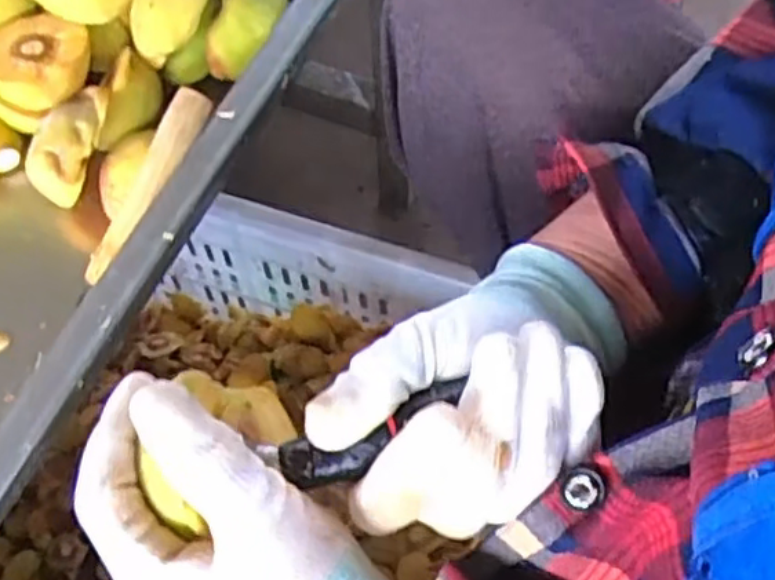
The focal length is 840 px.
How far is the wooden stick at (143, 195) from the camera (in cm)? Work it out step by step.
Edges: (197, 90), (93, 285)
Physical span ≈ 11.6 cm
Span in the image = √((197 - 93)² + (285 - 90)²) = 221 px
Distance = focal length × physical span / span in the image = 840 × 11.6 / 221 = 44.1 cm
